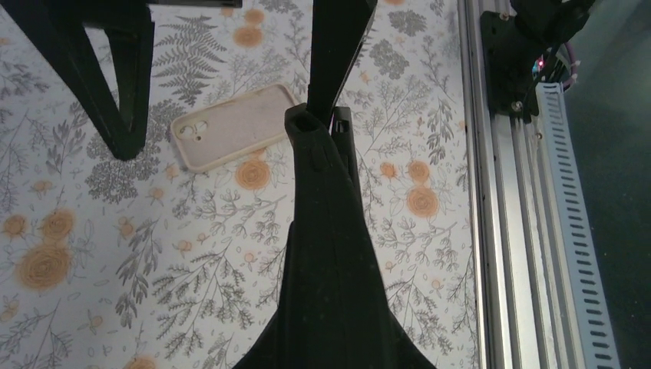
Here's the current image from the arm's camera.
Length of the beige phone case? 6.1 inches
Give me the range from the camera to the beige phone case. 16.0 inches
